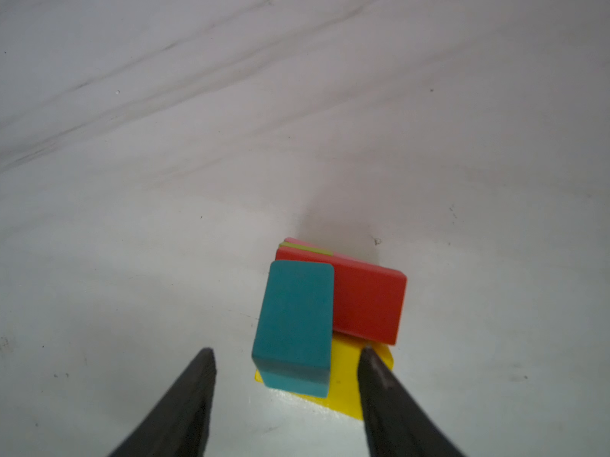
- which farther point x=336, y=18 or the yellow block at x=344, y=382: point x=336, y=18
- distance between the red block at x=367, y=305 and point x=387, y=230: 7 centimetres
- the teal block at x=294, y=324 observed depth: 10 centimetres
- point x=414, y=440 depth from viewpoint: 6 centimetres
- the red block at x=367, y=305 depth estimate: 12 centimetres
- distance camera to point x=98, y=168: 20 centimetres
